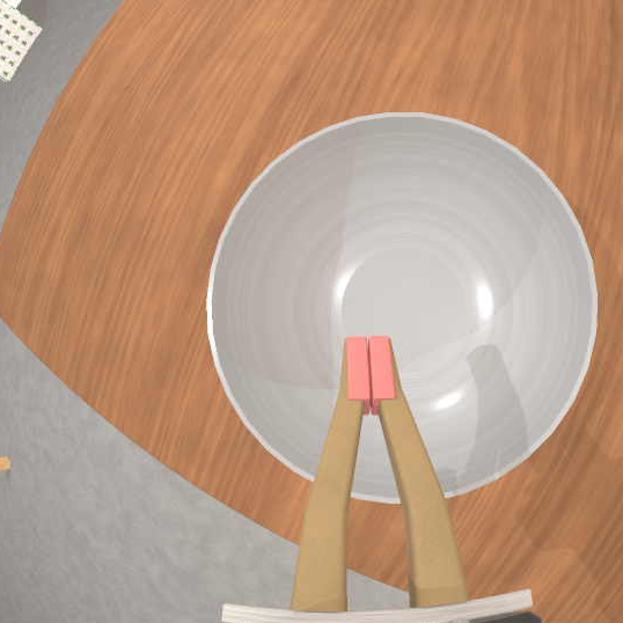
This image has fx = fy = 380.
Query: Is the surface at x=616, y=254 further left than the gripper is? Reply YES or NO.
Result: NO.
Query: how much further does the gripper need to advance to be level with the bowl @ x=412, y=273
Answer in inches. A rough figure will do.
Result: 3 in along the approach axis.
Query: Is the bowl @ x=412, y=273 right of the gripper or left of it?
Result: It's right for the bowl @ x=412, y=273.
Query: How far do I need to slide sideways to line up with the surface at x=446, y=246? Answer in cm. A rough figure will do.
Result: Estimate: 6 cm right.
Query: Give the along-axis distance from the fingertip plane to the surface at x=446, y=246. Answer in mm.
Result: Approx. 90 mm.
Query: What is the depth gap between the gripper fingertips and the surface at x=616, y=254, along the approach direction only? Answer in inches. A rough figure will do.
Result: Around 3 in to go.
